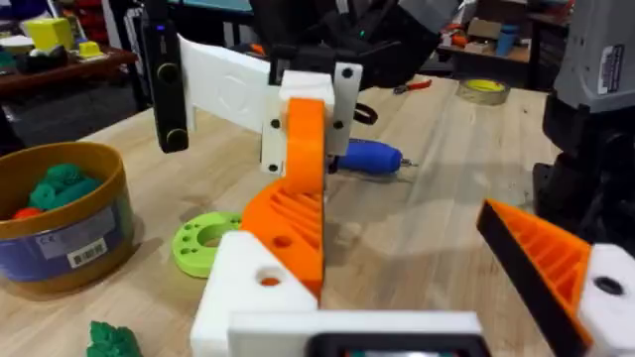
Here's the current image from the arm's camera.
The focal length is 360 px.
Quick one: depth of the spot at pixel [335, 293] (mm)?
352 millimeters or so.
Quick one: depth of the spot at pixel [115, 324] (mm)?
319 millimeters or so.
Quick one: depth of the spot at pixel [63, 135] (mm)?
2420 millimeters or so.
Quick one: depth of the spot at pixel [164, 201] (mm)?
469 millimeters or so.
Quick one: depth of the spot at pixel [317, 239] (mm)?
158 millimeters or so.
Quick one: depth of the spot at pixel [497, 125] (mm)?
683 millimeters or so.
